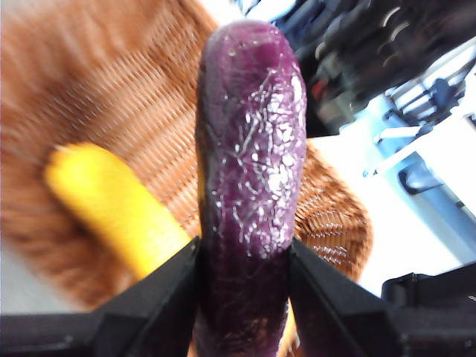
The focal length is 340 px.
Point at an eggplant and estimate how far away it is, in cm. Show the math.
Location: (252, 172)
Opposite edges: (202, 188), (298, 188)
Size in pixels = 298 - 202 = 96 px
Actual size ≈ 3.1 cm
Distance = focal length * actual size / size in pixels = 340 * 3.1 / 96 = 11.0 cm
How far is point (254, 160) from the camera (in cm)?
10.0
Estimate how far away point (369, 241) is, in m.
0.305
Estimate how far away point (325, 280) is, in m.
0.094
